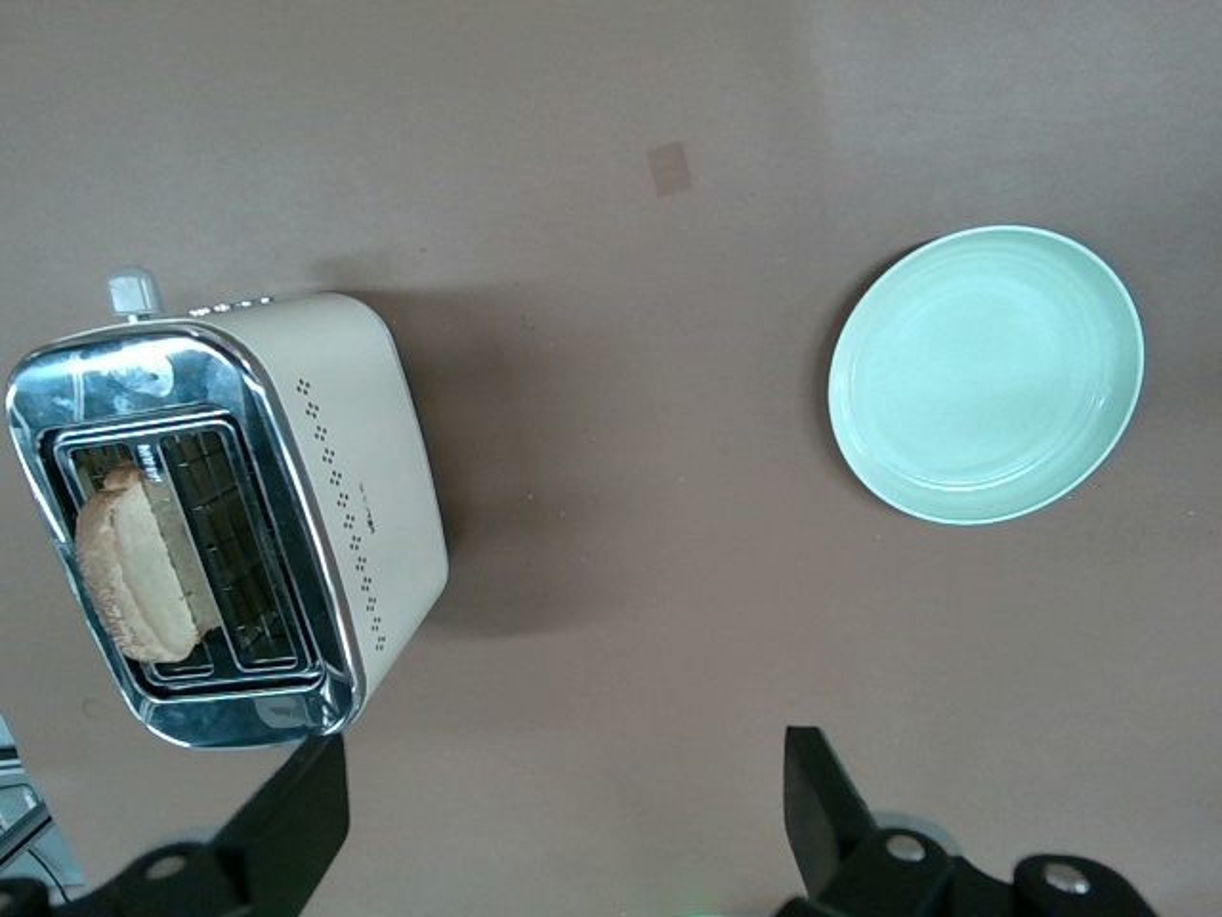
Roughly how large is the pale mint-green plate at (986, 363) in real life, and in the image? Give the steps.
Real size ≈ 19.9 cm
Edge pixels: (922, 247), (1050, 502)
Size in pixels = √((1050 − 922)² + (502 − 247)²) = 285 px
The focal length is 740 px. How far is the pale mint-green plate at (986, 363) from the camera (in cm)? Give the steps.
Distance from the camera = focal length × real size ÷ size in pixels = 740 × 19.9 ÷ 285 = 51.7 cm
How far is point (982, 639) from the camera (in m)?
0.57
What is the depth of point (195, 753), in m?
0.68
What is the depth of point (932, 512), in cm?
52.2
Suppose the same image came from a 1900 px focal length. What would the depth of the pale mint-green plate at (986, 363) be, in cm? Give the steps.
Distance from the camera = focal length × real size ÷ size in pixels = 1900 × 19.9 ÷ 285 = 132.7 cm
